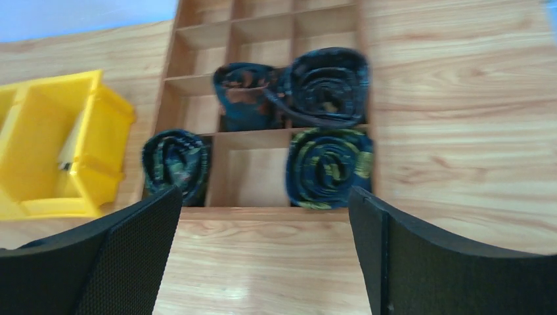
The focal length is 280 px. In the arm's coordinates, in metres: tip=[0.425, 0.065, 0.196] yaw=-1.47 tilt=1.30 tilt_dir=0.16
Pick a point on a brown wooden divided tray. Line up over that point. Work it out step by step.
Brown wooden divided tray: at (228, 31)
Going straight down, the gripper lands at: (303, 240)
Gap right in the picture ≈ -0.089 m
Gap up in the picture ≈ 0.275 m
Picture right, in the arm's axes = (cos(yaw), sin(yaw)) = (cos(-1.47), sin(-1.47)) = (0.101, -0.995)
Picture up, in the arm's axes = (-sin(yaw), cos(yaw)) = (0.995, 0.101)
Move = gap right × picture right + gap up × picture up = -0.089 × (0.101, -0.995) + 0.275 × (0.995, 0.101) = (0.265, 0.116) m
Target = tip + move = (0.425, 0.065) + (0.265, 0.116) = (0.690, 0.181) m
Distance to move = √(0.265² + 0.116²) = 0.289 m
Already lined up (within 0.02 m)? 0.289 ≥ 0.02, so no
